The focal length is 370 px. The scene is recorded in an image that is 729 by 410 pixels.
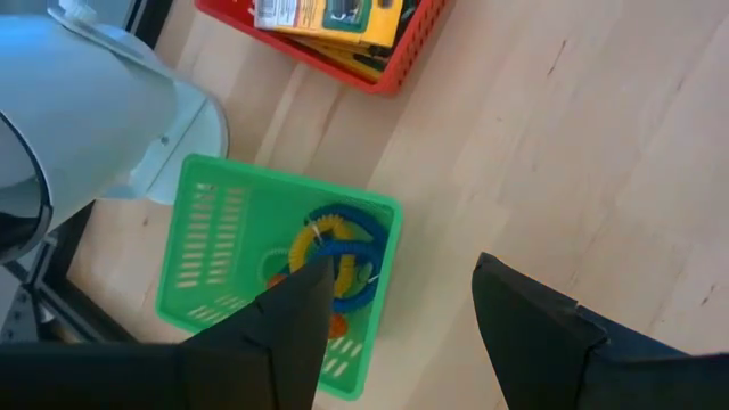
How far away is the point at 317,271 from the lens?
0.092 meters

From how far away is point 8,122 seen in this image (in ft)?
0.495

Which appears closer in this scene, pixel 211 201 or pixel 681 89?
pixel 681 89

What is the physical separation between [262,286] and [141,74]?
0.164m

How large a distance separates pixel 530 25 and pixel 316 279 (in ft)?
0.737

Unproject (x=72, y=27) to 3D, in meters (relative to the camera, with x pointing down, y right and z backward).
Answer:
(-0.098, -0.161, -0.198)

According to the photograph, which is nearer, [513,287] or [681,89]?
[513,287]

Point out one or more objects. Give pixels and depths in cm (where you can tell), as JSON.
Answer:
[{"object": "red basket", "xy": [387, 63], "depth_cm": 21.3}, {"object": "crayon boxes", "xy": [325, 17]}, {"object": "green basket", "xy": [216, 262], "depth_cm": 27.9}]

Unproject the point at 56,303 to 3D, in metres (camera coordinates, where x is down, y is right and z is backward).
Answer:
(0.089, -0.291, -0.341)

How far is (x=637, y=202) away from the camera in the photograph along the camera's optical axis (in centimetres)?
20.9

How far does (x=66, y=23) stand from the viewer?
0.649 ft

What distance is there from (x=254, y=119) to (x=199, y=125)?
4.2 centimetres

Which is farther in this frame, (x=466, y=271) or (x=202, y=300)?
(x=202, y=300)

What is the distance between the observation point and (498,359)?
88mm

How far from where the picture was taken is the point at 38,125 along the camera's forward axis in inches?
6.31

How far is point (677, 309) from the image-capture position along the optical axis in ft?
0.661

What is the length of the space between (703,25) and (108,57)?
0.330m

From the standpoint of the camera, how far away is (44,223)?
0.168 m
